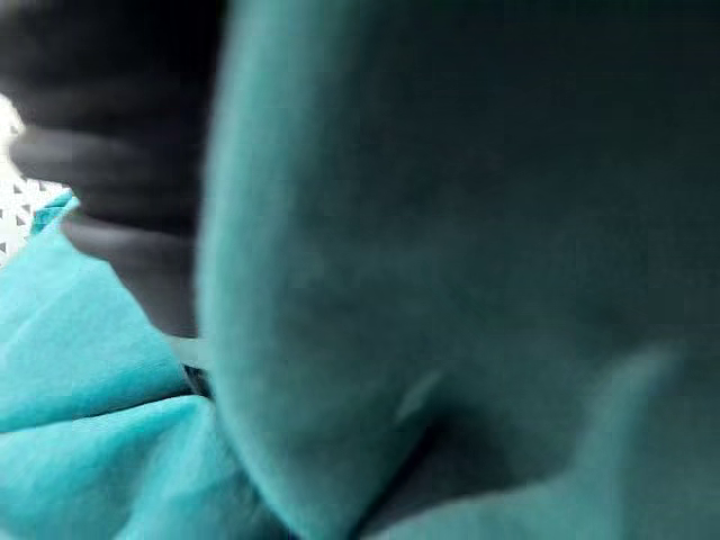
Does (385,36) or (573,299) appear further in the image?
(573,299)

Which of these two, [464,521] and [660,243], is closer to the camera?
[660,243]

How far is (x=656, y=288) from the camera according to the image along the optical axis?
67mm

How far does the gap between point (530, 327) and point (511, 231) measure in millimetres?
25

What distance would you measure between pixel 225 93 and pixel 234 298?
0.036m

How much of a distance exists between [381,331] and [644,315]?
2.20 inches

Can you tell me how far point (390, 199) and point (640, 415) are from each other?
3.06 inches

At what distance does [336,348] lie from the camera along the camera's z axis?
7.5cm

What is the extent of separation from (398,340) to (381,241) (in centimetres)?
2.4

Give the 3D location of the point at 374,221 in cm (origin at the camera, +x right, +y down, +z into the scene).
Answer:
(0.5, -1.2, 6.6)

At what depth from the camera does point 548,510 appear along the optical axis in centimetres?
8.4

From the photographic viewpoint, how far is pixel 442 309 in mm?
77

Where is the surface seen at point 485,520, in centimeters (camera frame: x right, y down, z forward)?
(3.4, 6.0, 8.6)

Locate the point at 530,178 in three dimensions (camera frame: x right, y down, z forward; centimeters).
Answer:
(3.2, -1.9, 6.1)

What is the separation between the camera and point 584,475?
8.0cm

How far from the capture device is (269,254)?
65mm

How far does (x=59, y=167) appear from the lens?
62 millimetres

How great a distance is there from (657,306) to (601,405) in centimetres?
2.7

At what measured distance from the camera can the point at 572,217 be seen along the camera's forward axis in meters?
0.063

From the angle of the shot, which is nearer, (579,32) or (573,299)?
(579,32)

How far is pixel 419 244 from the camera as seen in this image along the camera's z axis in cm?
6.9
